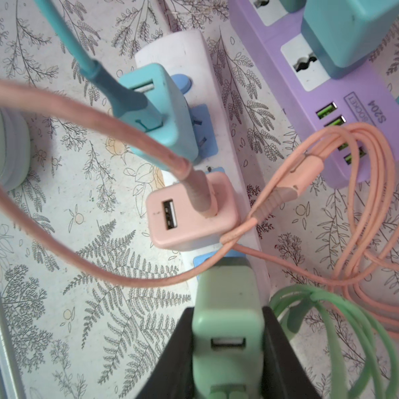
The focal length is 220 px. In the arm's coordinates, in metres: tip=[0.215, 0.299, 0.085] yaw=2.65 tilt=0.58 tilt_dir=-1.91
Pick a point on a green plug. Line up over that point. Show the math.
Green plug: at (226, 311)
Where the gripper would land: (225, 322)
Offset right in the picture ≈ 0.002 m
Offset up in the picture ≈ 0.011 m
Picture right, in the arm's axes = (cos(yaw), sin(yaw)) = (cos(2.65), sin(2.65)) = (-0.882, 0.472)
Picture up, in the arm's axes = (-sin(yaw), cos(yaw)) = (-0.472, -0.882)
Move = offset right × picture right + offset up × picture up = 0.002 × (-0.882, 0.472) + 0.011 × (-0.472, -0.882) = (-0.007, -0.009) m
New position = tip + move = (0.215, 0.299) + (-0.007, -0.009) = (0.208, 0.290) m
Length of the move = √((-0.007)² + (-0.009)²) = 0.011 m
Lined up before moving (within 0.02 m)? 0.011 < 0.02, so yes
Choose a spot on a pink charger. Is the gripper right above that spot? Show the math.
Pink charger: at (189, 221)
Where the gripper would land: (225, 322)
Offset right in the picture ≈ -0.015 m
Offset up in the picture ≈ 0.039 m
Picture right, in the arm's axes = (cos(yaw), sin(yaw)) = (cos(2.65), sin(2.65)) = (-0.882, 0.472)
Picture up, in the arm's axes = (-sin(yaw), cos(yaw)) = (-0.472, -0.882)
Move = offset right × picture right + offset up × picture up = -0.015 × (-0.882, 0.472) + 0.039 × (-0.472, -0.882) = (-0.005, -0.041) m
New position = tip + move = (0.215, 0.299) + (-0.005, -0.041) = (0.210, 0.258) m
Length of the move = √((-0.005)² + (-0.041)²) = 0.041 m
Lined up (within 0.02 m)? 0.041 ≥ 0.02, so no
